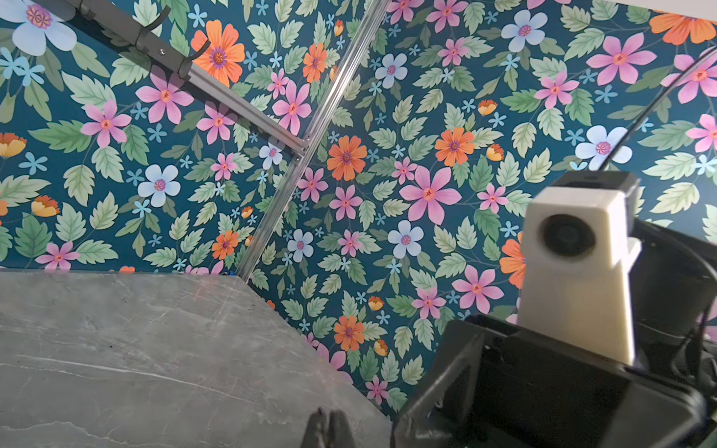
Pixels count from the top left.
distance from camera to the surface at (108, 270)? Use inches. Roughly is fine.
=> Roughly 25 in.
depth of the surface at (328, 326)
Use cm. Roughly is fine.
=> Roughly 87 cm.
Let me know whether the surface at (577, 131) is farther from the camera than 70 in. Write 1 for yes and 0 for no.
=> 0
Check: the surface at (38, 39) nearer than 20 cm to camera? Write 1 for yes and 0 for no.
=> 0
